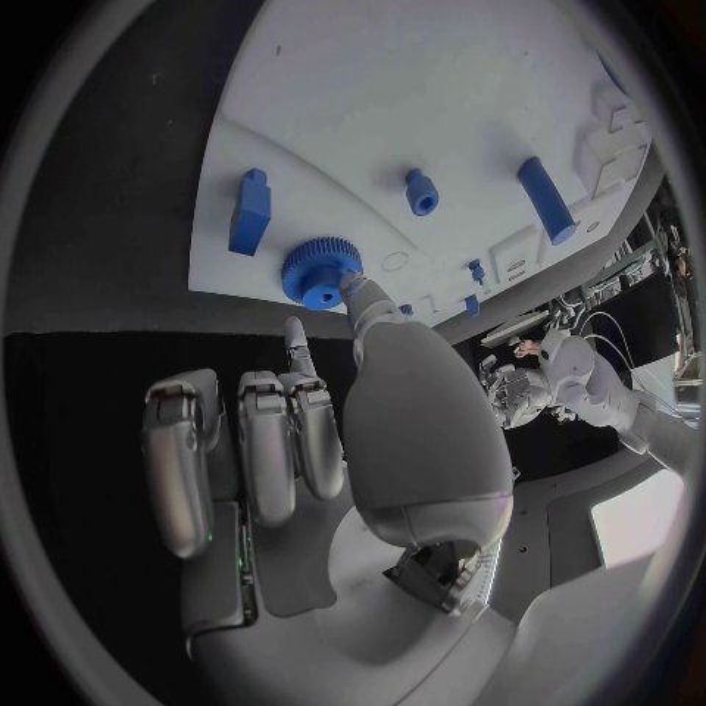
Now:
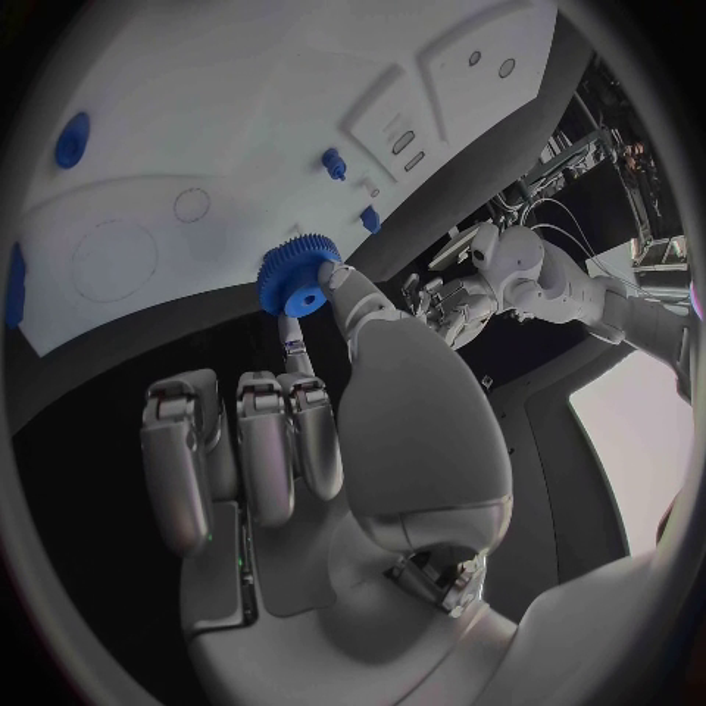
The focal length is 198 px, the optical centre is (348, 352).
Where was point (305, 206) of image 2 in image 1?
[443, 286]
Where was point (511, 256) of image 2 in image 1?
[569, 361]
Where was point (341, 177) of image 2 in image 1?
[481, 282]
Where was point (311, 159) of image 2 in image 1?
[465, 262]
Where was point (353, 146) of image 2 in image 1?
[488, 260]
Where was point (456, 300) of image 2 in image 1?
[521, 387]
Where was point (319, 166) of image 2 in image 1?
[466, 267]
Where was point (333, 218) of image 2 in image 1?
[450, 297]
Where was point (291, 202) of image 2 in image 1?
[439, 281]
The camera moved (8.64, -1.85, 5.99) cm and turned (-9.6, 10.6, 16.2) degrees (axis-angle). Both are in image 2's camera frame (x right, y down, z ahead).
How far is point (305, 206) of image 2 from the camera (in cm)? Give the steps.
Same point in image 1: (443, 286)
Lens distortion: too large to triangulate
Estimated depth ≈ 16.0 cm
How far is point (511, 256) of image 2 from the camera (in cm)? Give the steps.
Same point in image 1: (569, 361)
Lens distortion: too large to triangulate
Estimated depth ≈ 22.0 cm
